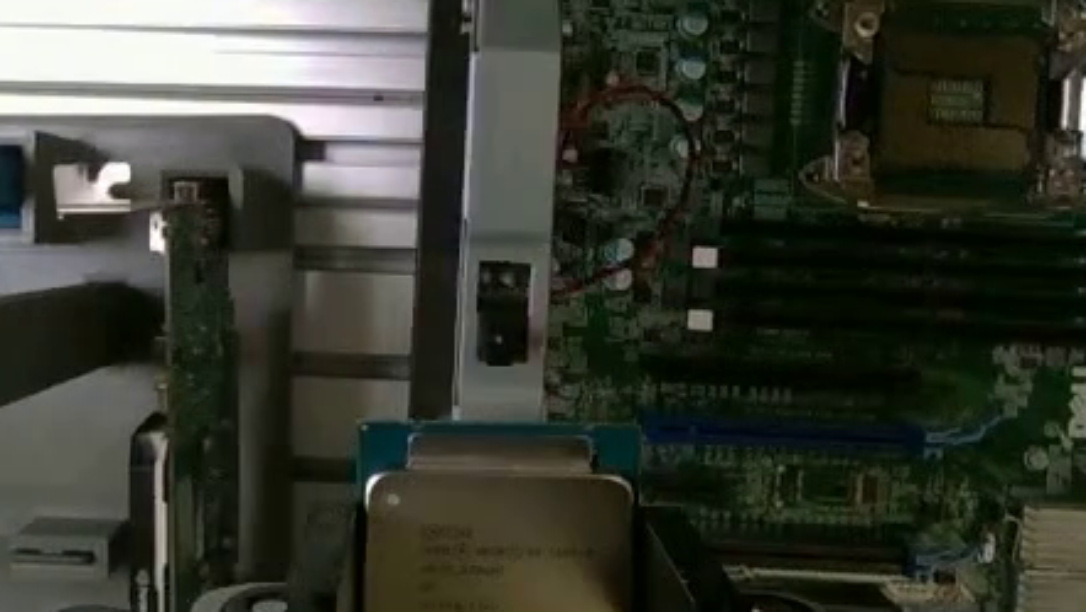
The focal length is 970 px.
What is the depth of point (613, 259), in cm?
33.3
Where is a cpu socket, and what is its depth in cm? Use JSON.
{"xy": [957, 114], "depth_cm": 32.9}
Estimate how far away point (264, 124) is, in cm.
34.8
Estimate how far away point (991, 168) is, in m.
0.329
